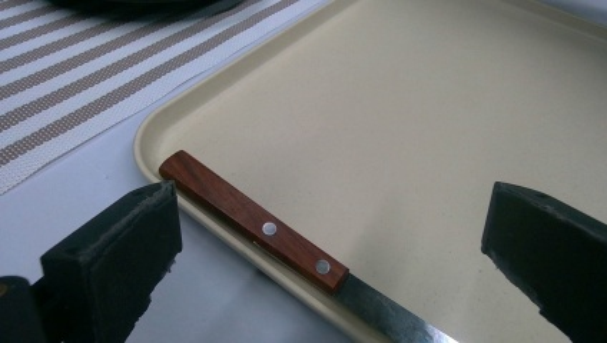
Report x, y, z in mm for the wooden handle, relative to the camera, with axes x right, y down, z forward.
[-46, 7, 143]
